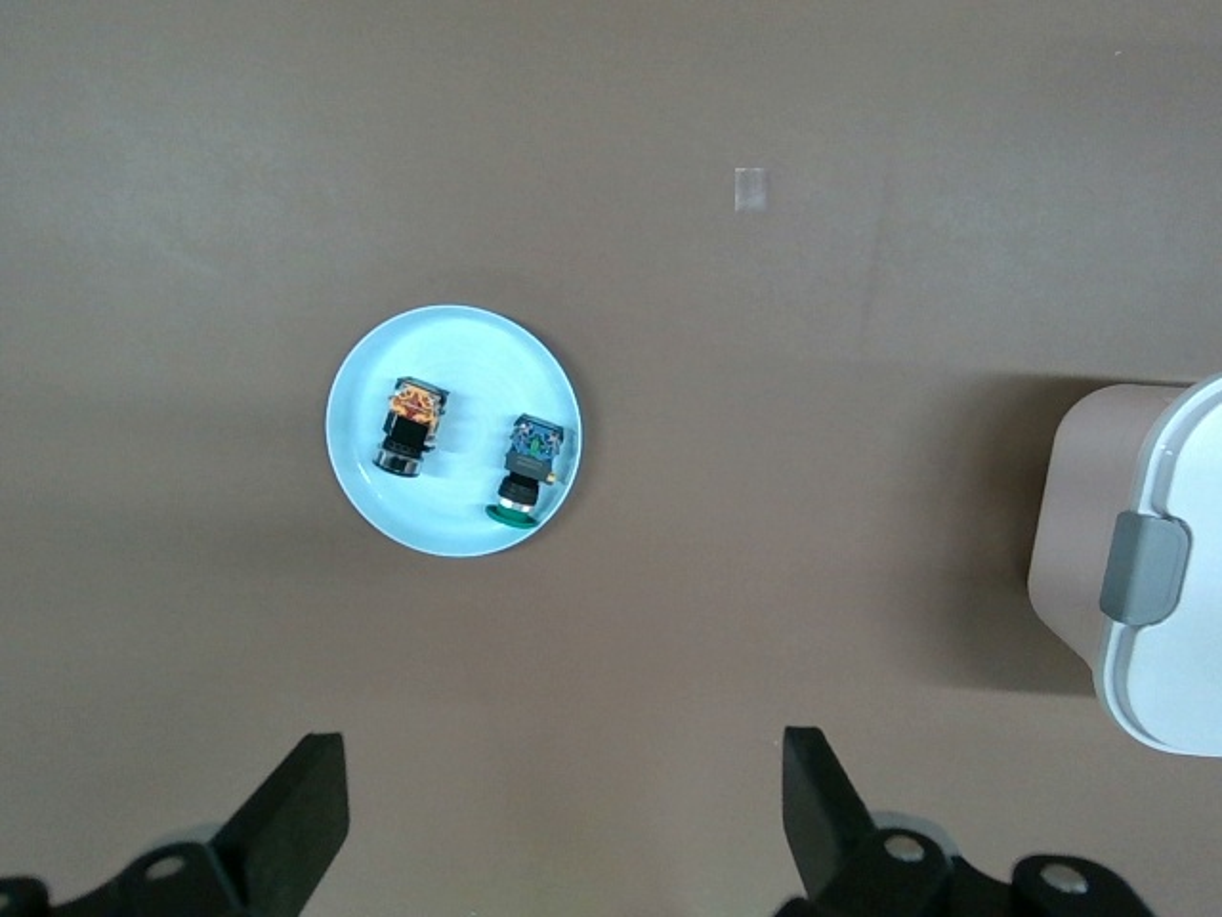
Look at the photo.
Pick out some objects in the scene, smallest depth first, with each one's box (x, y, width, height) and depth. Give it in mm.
- white plastic container: [1029, 376, 193, 381]; 422 mm
- small toy car: [374, 376, 75, 102]; 524 mm
- small toy car: [485, 415, 78, 114]; 529 mm
- light blue plate: [327, 306, 255, 252]; 544 mm

